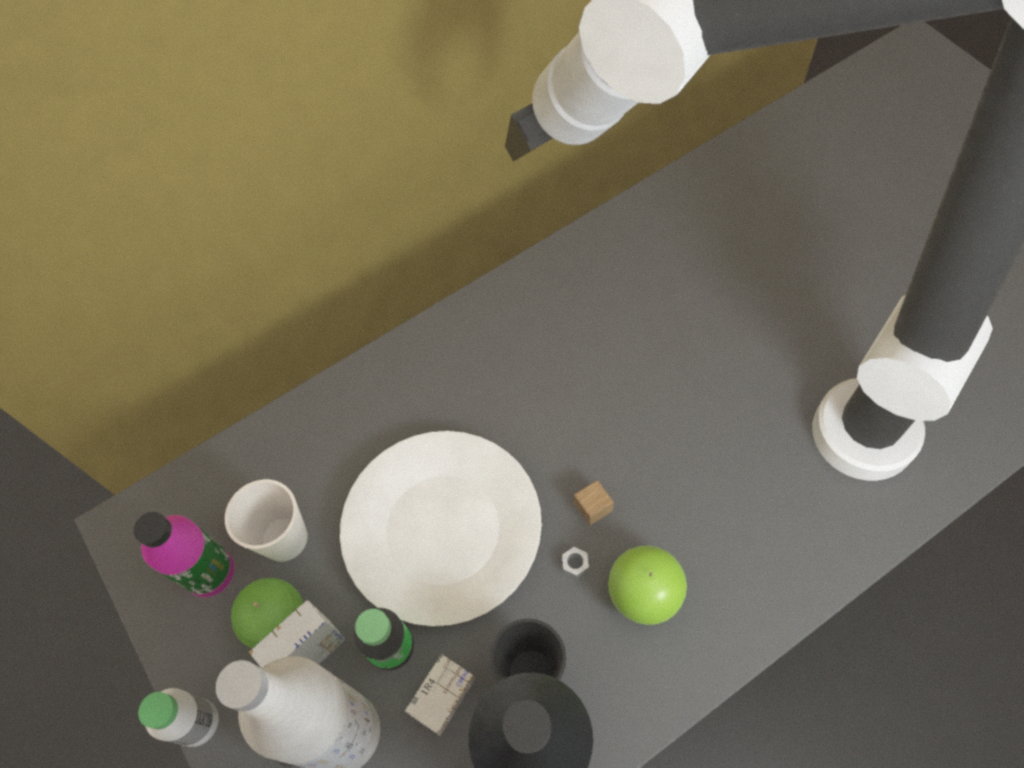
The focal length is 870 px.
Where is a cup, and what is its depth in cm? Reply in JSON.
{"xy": [266, 520], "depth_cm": 92.9}
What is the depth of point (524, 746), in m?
0.539
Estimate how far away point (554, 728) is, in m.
0.569
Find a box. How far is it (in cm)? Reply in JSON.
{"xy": [440, 694], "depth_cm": 83.1}
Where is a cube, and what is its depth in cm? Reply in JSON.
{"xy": [593, 502], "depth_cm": 90.3}
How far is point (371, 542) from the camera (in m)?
0.917
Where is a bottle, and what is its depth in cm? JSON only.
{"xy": [530, 725], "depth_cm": 54.4}
